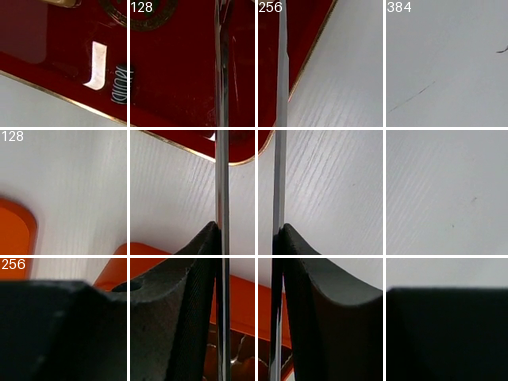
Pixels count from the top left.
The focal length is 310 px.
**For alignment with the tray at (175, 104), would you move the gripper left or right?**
Left

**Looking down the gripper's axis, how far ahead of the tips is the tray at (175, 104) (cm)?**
Around 11.2 cm

